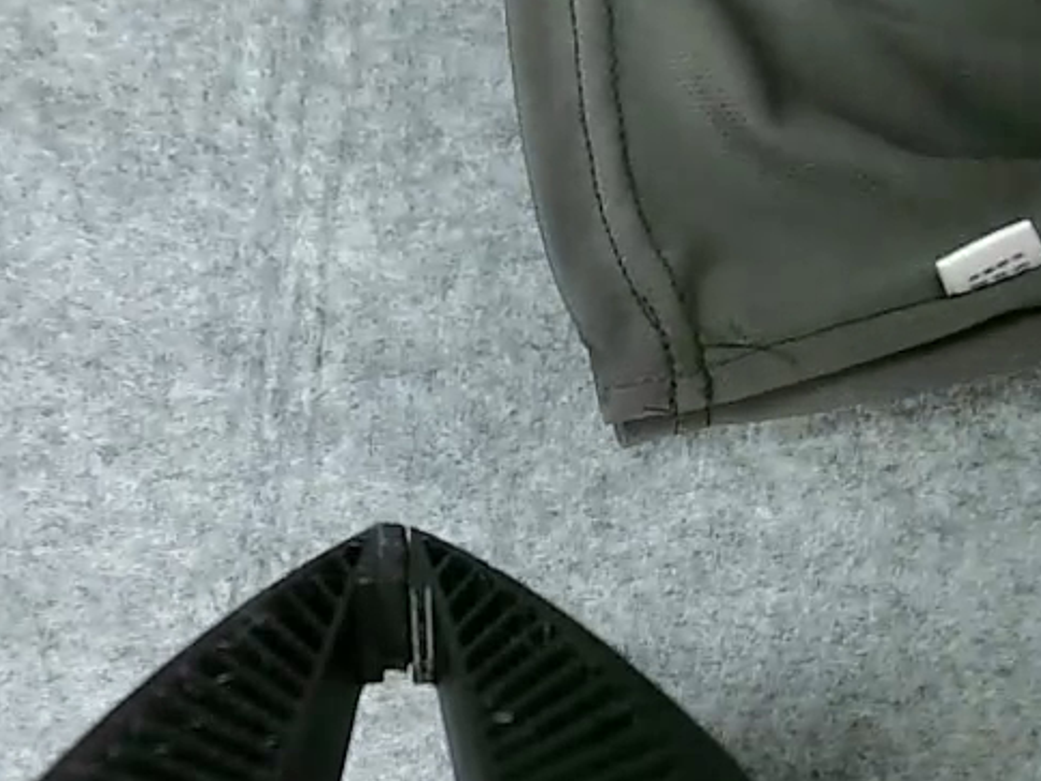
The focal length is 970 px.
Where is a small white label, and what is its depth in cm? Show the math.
Location: (988, 261)
Edges: (940, 279), (1040, 239)
Size in the image = sqrt((1040 - 940)^2 + (279 - 239)^2) = 108 px
True size: about 2.0 cm
Distance = focal length * true size / size in the image = 970 * 2.0 / 108 = 18.0 cm
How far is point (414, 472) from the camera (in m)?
0.206
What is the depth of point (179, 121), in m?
0.192
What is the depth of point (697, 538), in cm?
20.8
